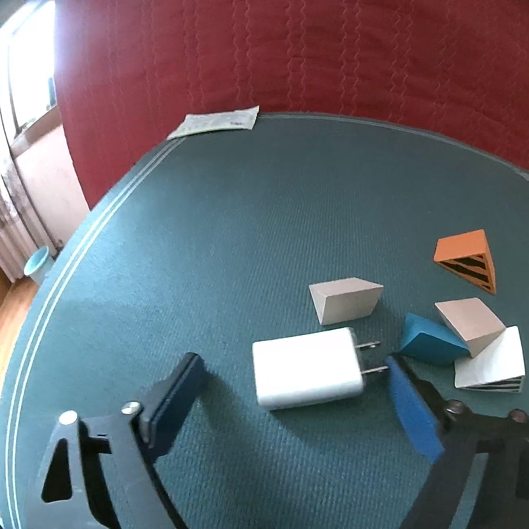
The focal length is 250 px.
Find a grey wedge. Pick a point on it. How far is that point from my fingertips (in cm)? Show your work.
Where the fingertips would meet: pixel (295, 347), depth ≈ 13.1 cm
Grey wedge: pixel (344, 301), depth ≈ 11.3 cm
Ahead = object depth - fingertip depth = 11.3 - 13.1 = -1.8 cm
Right of the fingertips ≈ 2.2 cm
Down from the fingertips ≈ -2.6 cm
Straight-line distance = √(ahead² + right² + down²) = √((-1.8)² + 2.2² + (-2.6)²) = 3.9 cm
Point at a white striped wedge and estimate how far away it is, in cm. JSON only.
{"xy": [492, 364], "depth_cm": 8.9}
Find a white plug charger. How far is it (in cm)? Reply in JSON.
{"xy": [307, 368], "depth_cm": 9.1}
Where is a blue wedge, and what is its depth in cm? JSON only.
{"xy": [427, 339], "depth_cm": 9.9}
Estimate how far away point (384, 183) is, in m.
0.222
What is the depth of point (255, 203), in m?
0.191
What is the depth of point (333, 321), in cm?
12.3
